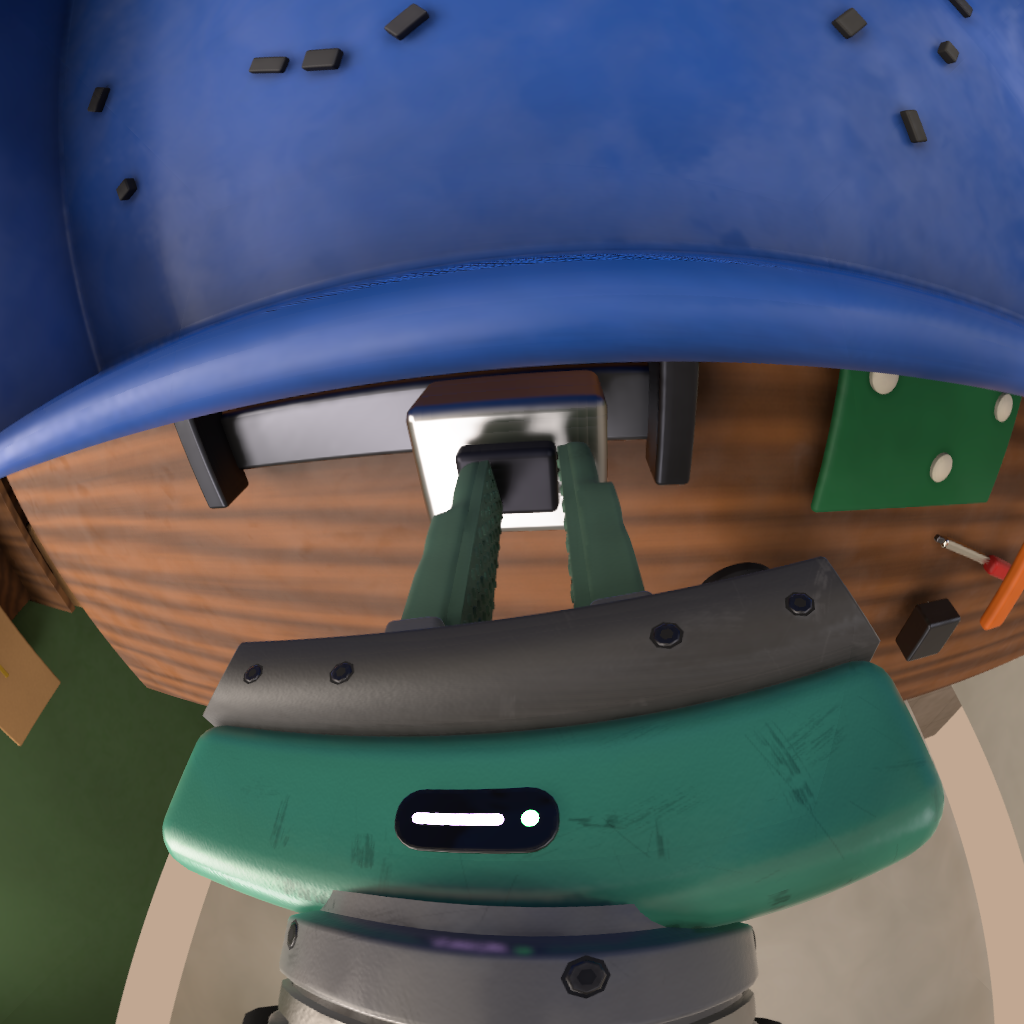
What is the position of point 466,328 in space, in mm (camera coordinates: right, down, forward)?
(-6, -25, 56)

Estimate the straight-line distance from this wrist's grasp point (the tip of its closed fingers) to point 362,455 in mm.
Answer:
124

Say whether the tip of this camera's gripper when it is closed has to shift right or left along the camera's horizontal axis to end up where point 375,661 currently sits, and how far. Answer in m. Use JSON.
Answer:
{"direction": "left", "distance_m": 0.028}

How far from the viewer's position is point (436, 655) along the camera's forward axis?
0.07 metres

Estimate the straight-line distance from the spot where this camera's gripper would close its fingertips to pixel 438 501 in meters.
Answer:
0.04

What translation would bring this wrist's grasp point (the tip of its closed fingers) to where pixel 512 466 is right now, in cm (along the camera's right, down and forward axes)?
(-0.6, -0.3, -0.2)

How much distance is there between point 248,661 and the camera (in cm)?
7.2

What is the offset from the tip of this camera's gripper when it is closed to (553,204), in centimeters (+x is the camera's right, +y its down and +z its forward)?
(1.3, -12.5, 1.3)

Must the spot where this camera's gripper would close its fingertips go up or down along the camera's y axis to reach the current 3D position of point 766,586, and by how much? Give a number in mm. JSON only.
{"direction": "down", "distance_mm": 23}

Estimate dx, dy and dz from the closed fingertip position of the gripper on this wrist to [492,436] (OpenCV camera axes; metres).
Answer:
(-0.013, -0.014, 0.001)

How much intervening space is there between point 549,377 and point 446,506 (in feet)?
0.21

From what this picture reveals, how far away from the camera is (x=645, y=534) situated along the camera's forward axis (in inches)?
10.97

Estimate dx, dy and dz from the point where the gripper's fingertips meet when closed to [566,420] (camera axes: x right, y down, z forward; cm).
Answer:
(1.3, -1.9, -0.5)

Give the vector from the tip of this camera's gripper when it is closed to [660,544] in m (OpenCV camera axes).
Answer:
(0.092, 0.033, 0.130)

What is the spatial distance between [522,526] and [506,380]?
5.7 cm

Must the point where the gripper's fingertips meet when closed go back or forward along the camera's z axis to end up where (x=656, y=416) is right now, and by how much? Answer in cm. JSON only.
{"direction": "forward", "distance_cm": 3.8}

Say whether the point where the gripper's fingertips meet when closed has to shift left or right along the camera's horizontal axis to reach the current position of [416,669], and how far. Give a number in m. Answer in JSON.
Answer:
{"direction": "left", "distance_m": 0.020}

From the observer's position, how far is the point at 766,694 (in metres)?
0.04

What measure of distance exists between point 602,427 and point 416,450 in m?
0.07

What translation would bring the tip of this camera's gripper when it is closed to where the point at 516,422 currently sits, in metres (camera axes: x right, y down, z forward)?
(-0.004, -0.019, -0.003)
